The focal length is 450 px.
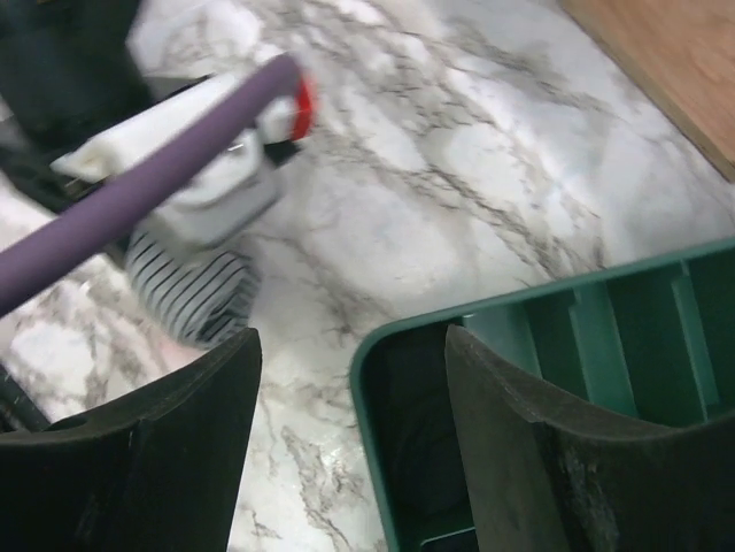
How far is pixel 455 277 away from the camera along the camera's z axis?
306mm

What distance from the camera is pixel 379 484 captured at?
218mm

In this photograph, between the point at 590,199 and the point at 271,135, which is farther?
the point at 590,199

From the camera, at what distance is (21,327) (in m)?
0.294

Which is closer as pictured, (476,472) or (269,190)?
(476,472)

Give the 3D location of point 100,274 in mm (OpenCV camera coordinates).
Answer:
(-179, -3, 296)

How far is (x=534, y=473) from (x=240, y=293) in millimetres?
224

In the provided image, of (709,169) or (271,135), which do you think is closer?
(271,135)

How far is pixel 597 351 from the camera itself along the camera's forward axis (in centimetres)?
30.7

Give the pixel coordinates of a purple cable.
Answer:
[138,196]

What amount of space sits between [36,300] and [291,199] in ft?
0.594

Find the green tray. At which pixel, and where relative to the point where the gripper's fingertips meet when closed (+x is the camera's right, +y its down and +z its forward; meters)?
(551, 316), offset (0.117, 0.004, 0.125)

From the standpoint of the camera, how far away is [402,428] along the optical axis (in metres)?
0.247

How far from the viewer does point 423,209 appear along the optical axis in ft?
1.002

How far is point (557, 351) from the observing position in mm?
275

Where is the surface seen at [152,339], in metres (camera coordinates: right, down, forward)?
(-0.145, 0.041, 0.297)

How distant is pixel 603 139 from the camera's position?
1.019ft

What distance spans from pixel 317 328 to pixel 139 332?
0.386 feet

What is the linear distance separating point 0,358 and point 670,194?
0.467m
